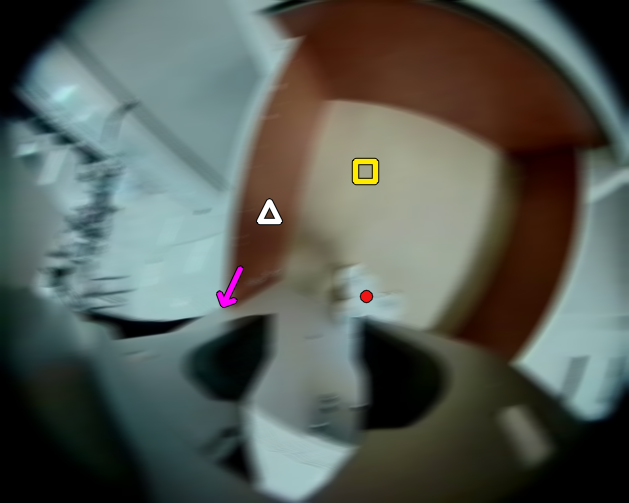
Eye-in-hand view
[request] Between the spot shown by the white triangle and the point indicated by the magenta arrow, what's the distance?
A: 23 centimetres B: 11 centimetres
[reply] B
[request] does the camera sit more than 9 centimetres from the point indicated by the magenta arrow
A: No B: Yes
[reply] B
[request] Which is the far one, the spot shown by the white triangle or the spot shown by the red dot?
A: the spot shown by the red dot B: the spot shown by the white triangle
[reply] A
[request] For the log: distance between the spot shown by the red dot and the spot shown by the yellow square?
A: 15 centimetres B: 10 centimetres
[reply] A
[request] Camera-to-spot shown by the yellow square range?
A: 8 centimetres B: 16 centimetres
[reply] B
